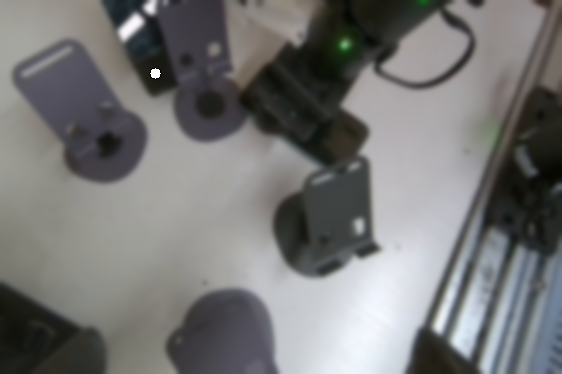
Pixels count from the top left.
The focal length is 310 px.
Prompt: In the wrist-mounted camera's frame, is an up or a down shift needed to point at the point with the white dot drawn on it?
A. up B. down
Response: A. up

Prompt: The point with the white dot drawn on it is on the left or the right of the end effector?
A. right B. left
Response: B. left

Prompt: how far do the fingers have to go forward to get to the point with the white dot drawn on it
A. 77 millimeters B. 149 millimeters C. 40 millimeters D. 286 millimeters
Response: D. 286 millimeters

